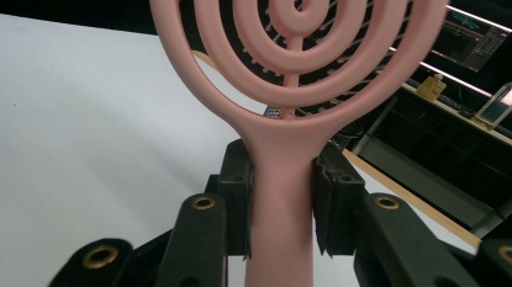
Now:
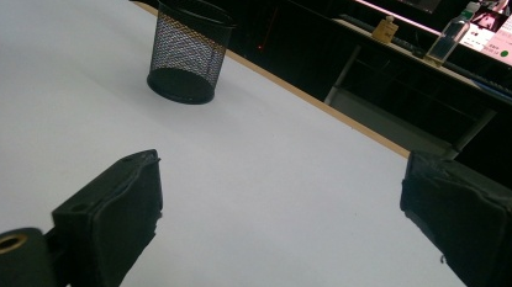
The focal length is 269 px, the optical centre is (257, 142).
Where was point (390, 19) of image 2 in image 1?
[439, 77]
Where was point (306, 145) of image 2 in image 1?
hidden
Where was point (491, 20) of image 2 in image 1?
out of view
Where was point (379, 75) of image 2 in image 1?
[415, 128]
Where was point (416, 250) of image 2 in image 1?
out of view
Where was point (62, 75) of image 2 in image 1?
[149, 178]
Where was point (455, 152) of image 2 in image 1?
[499, 218]
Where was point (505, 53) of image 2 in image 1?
out of view
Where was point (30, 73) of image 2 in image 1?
[115, 178]
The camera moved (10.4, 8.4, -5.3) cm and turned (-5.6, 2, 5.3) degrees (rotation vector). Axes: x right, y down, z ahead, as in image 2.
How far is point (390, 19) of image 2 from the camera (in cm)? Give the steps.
In image 1: (439, 77)
Lens distortion: small
Without the rotation = (439, 77) rotated by (5.6, -2, -5.3) degrees = (423, 34)
Shift in x = 423 − 390 = 33 px
Pixels from centre = 423 − 257 = 166 px
Depth = (focal length × move right − pixels from centre × move ahead) ÷ shift = (269 × 10.4 − 166 × (-5.3)) ÷ 33 = (2797.6 − (-879.8)) ÷ 33 = 3677.4 ÷ 33 = 111.4 cm
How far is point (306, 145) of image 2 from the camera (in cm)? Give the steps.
In image 1: hidden, so can't triangulate
Depth ≈ 33.4 cm
